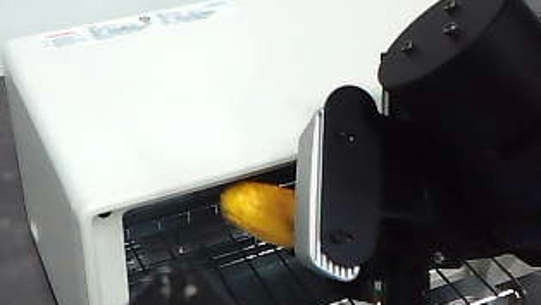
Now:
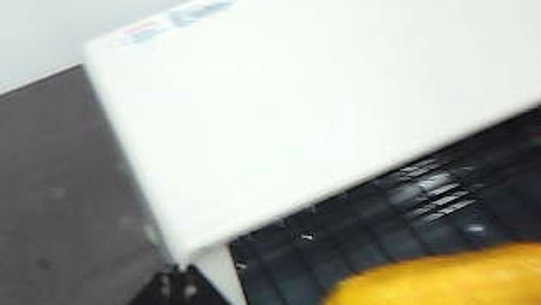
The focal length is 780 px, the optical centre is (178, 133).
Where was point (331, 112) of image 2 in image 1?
[225, 120]
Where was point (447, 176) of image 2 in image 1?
hidden
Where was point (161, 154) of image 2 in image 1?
[73, 133]
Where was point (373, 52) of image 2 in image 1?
[263, 81]
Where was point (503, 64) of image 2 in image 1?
hidden
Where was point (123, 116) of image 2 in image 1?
[40, 100]
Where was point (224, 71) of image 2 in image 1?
[135, 78]
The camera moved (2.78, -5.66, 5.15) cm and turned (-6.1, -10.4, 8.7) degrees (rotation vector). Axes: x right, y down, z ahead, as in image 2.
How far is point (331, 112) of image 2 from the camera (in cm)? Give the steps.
In image 1: (225, 120)
Lens distortion: small
Without the rotation = (225, 120) rotated by (6.1, 10.4, -8.7) degrees = (362, 17)
Parallax in y = 17 - 112 = -95 px
Pixels from centre = 17 - 133 = -116 px
Depth = (focal length * move down - pixels from centre * move ahead) / parallax = (780 * (-5.66) - (-116) * 5.15) / (-95) = (-4414.8 - (-597.4)) / (-95) = -3817.4 / (-95) = 40.2 cm
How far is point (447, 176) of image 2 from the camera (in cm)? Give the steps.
In image 1: hidden, so can't triangulate
Depth ~ 57.7 cm
